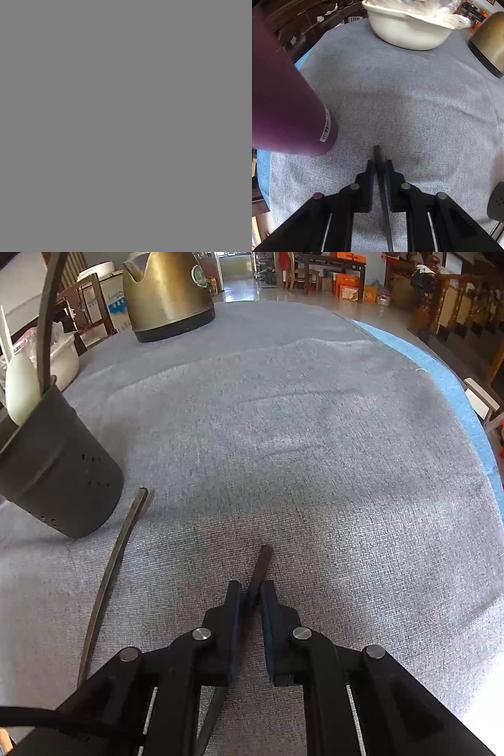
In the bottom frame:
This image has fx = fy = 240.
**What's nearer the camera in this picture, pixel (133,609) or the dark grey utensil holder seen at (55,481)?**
The dark grey utensil holder seen at (55,481).

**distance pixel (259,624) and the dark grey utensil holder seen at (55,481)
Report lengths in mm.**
Best guess: 146 mm.

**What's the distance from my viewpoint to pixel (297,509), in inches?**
Pixel (297,509) sits about 5.8 in away.

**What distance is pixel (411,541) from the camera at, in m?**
Maybe 0.129 m.

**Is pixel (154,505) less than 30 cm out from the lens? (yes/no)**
Yes

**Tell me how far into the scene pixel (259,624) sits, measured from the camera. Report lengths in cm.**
About 11.7 cm from the camera.

